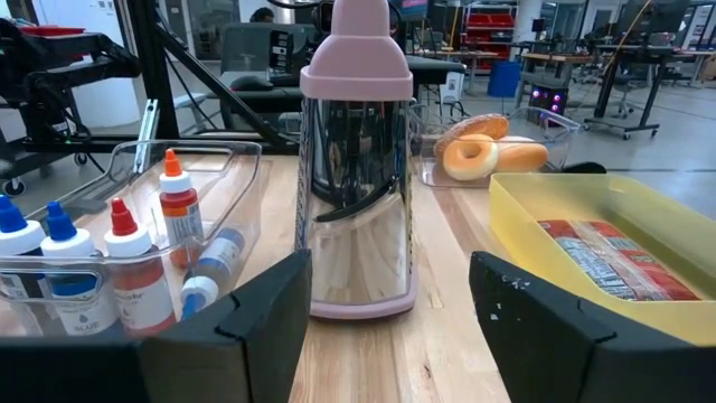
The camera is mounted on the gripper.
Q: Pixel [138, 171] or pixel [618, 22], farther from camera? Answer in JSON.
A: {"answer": "pixel [618, 22]"}
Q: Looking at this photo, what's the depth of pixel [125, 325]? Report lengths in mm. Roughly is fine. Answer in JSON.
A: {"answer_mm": 273}
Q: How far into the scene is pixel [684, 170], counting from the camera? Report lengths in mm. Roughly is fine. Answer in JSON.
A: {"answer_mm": 3246}
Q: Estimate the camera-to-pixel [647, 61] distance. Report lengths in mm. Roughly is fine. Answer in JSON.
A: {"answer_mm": 4426}
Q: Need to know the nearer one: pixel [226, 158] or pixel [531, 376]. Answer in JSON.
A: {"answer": "pixel [531, 376]"}
